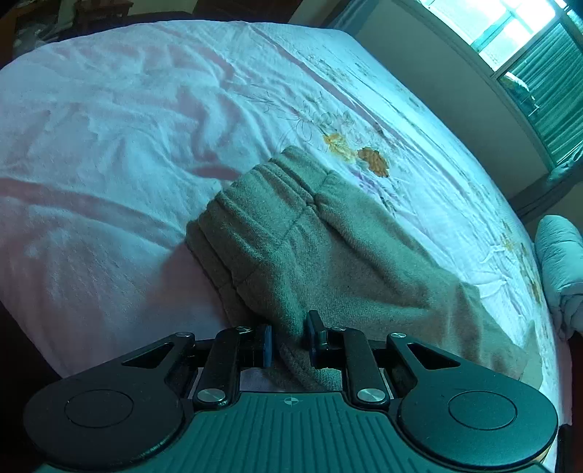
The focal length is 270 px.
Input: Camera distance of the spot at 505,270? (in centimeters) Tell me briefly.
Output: 51.3 centimetres or so.
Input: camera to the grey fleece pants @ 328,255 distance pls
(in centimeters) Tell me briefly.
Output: About 18.2 centimetres.
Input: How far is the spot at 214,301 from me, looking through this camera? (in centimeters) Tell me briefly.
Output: 16.0 centimetres from the camera.
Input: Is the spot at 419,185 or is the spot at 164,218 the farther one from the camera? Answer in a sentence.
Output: My answer is the spot at 419,185.
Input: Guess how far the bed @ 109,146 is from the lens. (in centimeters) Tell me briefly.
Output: 16.5 centimetres or so.
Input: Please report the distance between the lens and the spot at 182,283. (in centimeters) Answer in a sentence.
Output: I'd estimate 15.5 centimetres.
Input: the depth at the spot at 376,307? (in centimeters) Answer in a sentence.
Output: It's about 18.1 centimetres away.
